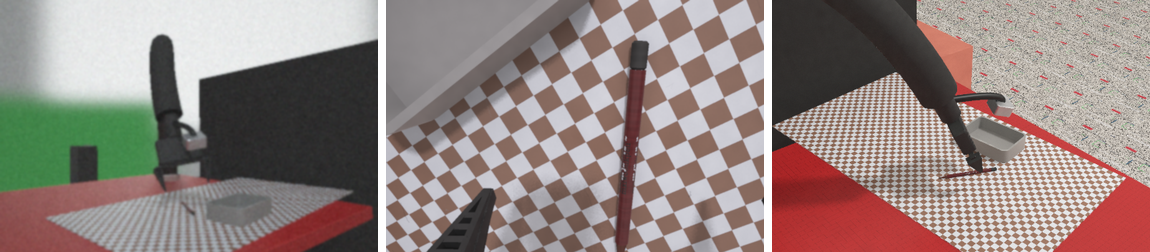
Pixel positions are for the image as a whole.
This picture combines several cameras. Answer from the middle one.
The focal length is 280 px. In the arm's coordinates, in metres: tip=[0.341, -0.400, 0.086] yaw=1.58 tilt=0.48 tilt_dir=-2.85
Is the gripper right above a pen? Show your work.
Pen: at (631, 143)
Going straight down, the gripper lands at: (628, 155)
Error right in the image ≈ 0.000 m
Error up in the image ≈ 0.006 m
Image right, in the arm's axes = (cos(yaw), sin(yaw)) = (cos(1.58), sin(1.58)) = (-0.009, 1.000)
Image up, in the arm's axes = (-sin(yaw), cos(yaw)) = (-1.000, -0.009)
Move = error right × image right + error up × image up = 0.000 × (-0.009, 1.000) + 0.006 × (-1.000, -0.009) = (-0.006, 0.000) m
New position = tip + move = (0.341, -0.400) + (-0.006, 0.000) = (0.335, -0.400) m
Distance to move = √((-0.006)² + 0.000²) = 0.006 m
Lined up (within 0.02 m)? 0.006 < 0.02, so yes
